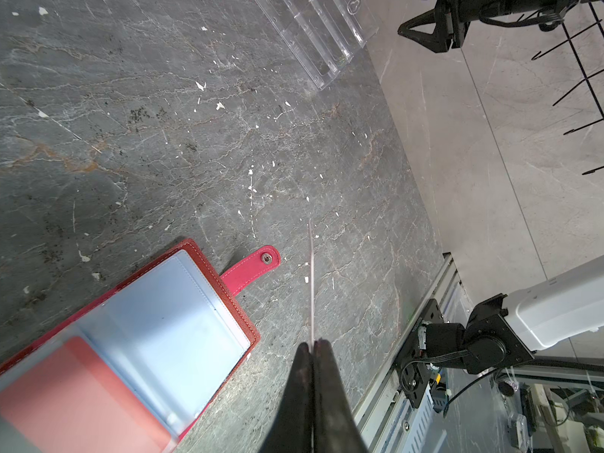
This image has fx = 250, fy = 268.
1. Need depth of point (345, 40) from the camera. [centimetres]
41.1cm
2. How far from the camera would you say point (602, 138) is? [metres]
0.436m
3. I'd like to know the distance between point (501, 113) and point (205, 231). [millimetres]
654mm
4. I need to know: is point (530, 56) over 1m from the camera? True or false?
false
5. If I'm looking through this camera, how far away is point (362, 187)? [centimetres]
43.8cm
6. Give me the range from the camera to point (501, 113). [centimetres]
52.9cm
